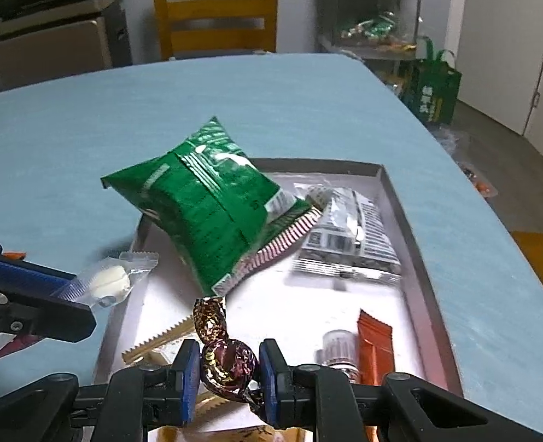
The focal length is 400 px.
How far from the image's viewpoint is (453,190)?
38.6 cm

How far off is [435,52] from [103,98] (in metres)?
1.507

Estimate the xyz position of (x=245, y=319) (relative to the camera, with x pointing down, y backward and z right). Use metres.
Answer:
(0.065, -0.264, -0.017)

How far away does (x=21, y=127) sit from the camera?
512mm

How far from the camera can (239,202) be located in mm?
254

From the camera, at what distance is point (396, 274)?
28.1cm

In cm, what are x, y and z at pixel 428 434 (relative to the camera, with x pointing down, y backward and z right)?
(3.7, -6.2, 2.9)

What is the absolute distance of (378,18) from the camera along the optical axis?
4.479 feet

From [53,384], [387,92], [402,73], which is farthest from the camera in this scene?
[402,73]

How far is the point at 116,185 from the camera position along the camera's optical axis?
270 mm

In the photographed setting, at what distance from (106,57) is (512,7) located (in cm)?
227.9

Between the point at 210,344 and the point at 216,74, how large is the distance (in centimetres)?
56.0

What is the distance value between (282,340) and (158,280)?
103 millimetres

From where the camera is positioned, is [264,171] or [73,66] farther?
[73,66]

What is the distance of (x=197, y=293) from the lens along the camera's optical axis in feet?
0.918

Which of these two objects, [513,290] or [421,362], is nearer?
[421,362]

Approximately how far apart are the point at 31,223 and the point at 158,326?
0.189 metres

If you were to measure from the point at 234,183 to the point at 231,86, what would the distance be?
0.372 metres

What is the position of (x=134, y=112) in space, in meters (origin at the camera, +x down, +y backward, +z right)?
(-0.151, -0.519, -0.183)

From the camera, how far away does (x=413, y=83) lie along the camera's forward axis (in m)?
1.543

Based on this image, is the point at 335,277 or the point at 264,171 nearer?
the point at 335,277

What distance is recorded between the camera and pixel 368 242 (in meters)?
0.281

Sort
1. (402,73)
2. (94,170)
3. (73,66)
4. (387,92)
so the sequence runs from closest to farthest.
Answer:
(94,170)
(387,92)
(73,66)
(402,73)
